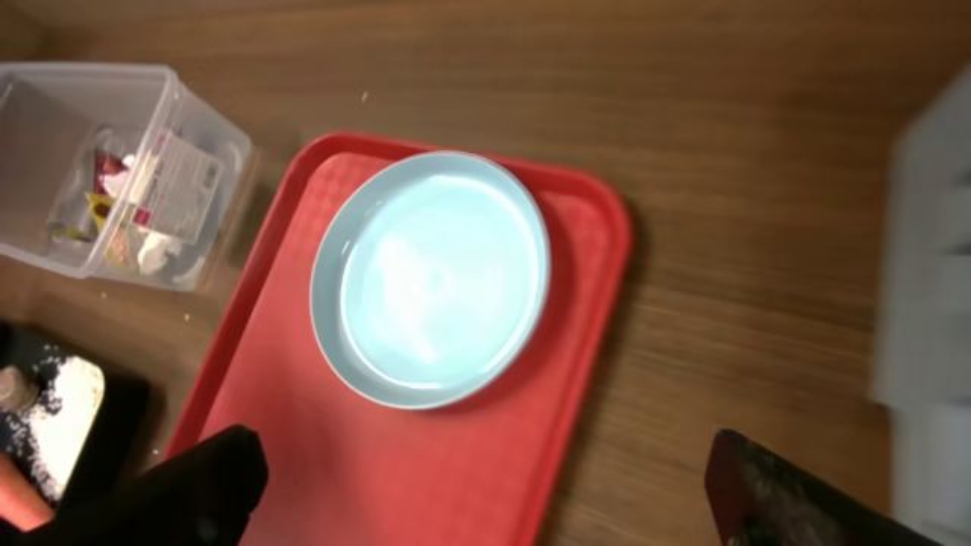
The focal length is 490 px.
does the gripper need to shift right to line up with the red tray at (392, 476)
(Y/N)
N.
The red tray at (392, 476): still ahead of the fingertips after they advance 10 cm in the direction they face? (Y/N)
Y.
